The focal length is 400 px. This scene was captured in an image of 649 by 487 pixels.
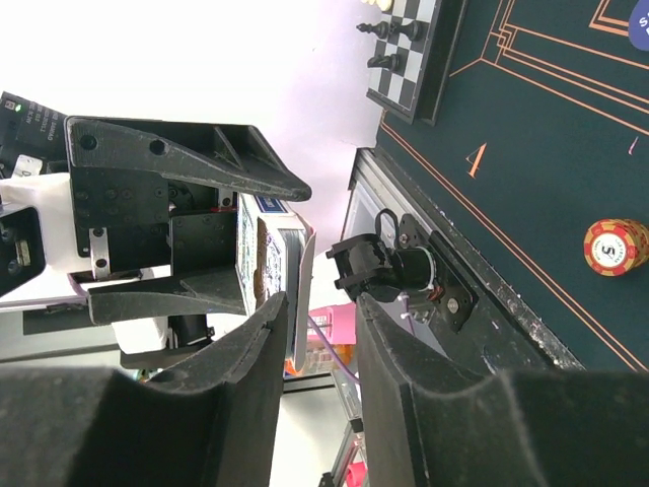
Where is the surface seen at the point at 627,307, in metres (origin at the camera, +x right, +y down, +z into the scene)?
(0.248, 0.050, 0.323)

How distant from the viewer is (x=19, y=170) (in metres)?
0.254

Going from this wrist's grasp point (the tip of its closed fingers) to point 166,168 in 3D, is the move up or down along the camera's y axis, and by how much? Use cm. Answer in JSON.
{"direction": "up", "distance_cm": 6.1}

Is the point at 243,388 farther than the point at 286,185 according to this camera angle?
No

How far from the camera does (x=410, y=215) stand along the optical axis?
2.064 ft

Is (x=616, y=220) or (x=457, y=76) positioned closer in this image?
(x=616, y=220)

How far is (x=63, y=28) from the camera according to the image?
0.528 m

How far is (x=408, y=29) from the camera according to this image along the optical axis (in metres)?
0.522

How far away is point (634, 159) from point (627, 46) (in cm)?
8.9

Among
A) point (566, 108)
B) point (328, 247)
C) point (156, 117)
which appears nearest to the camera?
point (566, 108)

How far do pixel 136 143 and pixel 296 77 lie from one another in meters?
0.512

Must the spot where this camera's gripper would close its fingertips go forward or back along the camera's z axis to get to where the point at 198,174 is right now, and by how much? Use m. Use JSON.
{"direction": "forward", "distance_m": 0.057}

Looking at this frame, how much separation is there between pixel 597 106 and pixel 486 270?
21.1cm

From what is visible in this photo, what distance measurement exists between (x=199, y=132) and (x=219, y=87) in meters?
0.456

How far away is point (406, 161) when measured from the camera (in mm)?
631

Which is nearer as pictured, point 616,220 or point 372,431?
point 372,431

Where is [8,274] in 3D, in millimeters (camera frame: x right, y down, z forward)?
(-166, 14, 206)

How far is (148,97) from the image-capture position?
2.012 ft

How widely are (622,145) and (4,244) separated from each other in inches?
16.87

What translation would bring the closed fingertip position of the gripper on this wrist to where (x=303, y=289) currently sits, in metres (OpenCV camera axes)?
(-0.008, -0.002, 0.022)

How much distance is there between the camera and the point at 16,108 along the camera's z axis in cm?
25.0

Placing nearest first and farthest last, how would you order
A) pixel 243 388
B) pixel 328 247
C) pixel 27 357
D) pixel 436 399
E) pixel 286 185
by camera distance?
pixel 436 399, pixel 243 388, pixel 286 185, pixel 328 247, pixel 27 357

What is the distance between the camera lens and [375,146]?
727mm

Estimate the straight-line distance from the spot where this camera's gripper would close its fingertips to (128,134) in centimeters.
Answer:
13.6

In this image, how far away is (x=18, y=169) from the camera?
25.4 cm

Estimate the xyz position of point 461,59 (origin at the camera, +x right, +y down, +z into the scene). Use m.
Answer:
(0.171, -0.234, 0.491)

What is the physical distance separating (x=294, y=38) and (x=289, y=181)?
1.662ft
